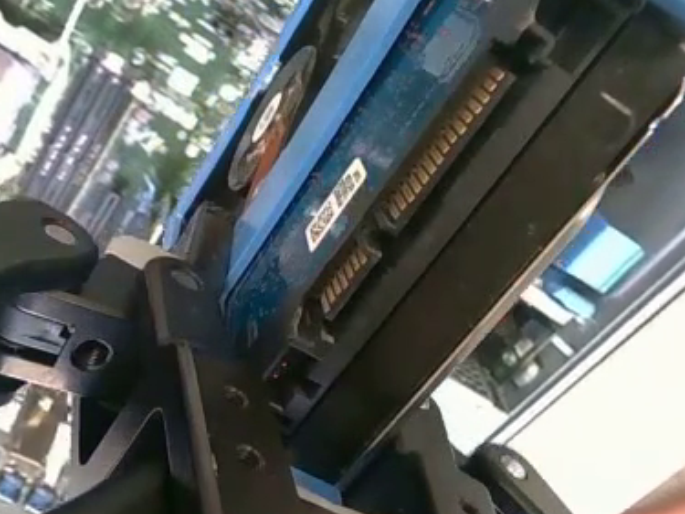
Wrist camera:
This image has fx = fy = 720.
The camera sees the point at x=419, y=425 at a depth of 11.0 cm.
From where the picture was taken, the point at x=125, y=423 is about 9.4 cm away.
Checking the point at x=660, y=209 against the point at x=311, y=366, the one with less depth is the point at x=311, y=366.
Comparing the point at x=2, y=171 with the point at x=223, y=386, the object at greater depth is the point at x=2, y=171.
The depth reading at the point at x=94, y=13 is 39.0 cm.
